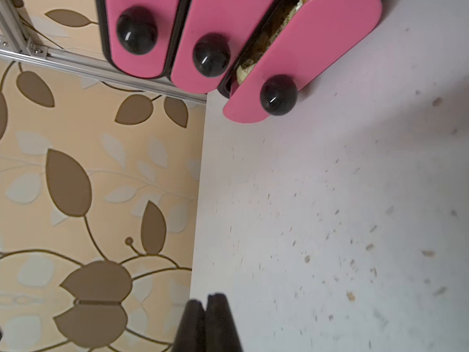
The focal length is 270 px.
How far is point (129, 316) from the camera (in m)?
0.55
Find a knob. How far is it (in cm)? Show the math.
Location: (136, 30)
Opposite edges: (117, 37), (155, 25)
Apparent span = sqrt((155 - 117)^2 + (37 - 25)^2) = 40 px
True span: about 2.6 cm
Depth = focal length * true span / apparent span = 270 * 2.6 / 40 = 17.6 cm
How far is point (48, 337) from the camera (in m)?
0.50
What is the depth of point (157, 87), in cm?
63.8
